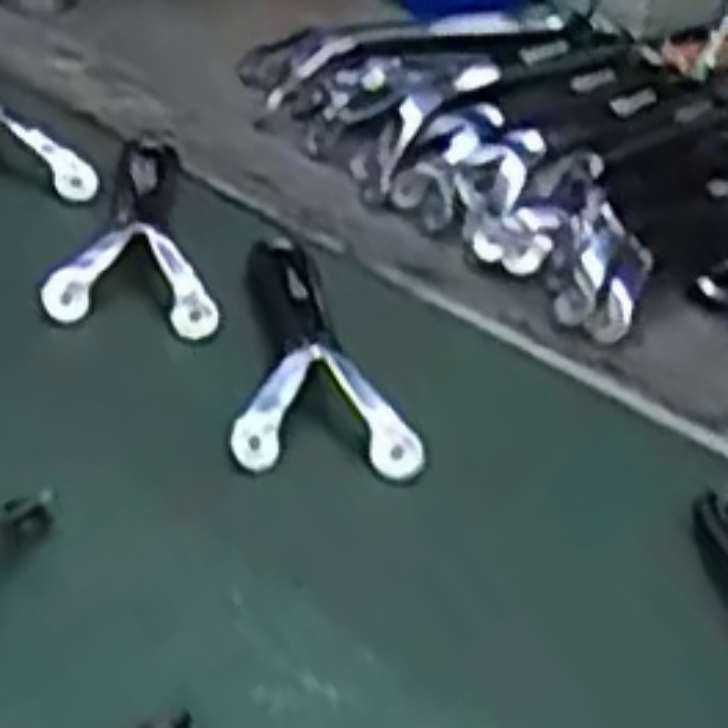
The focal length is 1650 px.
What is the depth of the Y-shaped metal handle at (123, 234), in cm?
90.9
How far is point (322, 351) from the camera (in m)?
0.813
